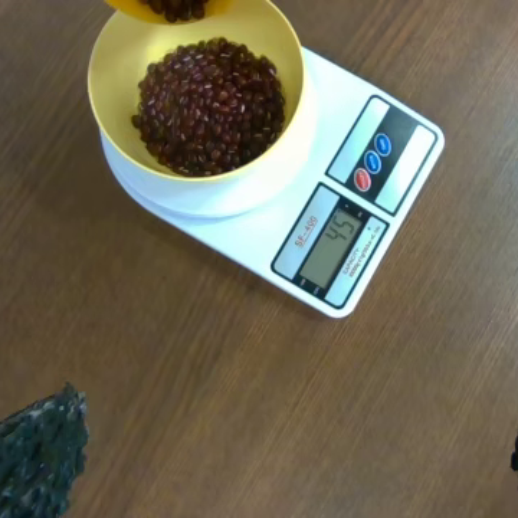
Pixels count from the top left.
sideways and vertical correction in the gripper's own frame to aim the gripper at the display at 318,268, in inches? 0.3 in right; 2.7 in down
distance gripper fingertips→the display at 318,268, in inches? 8.5 in
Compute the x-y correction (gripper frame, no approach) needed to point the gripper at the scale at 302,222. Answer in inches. 0.1 in left; 1.7 in down
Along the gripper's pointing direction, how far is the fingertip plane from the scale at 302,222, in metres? 0.219 m
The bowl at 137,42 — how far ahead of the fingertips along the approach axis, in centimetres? 23.8 cm
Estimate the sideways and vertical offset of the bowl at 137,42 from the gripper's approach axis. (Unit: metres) 0.103 m left; 0.067 m up
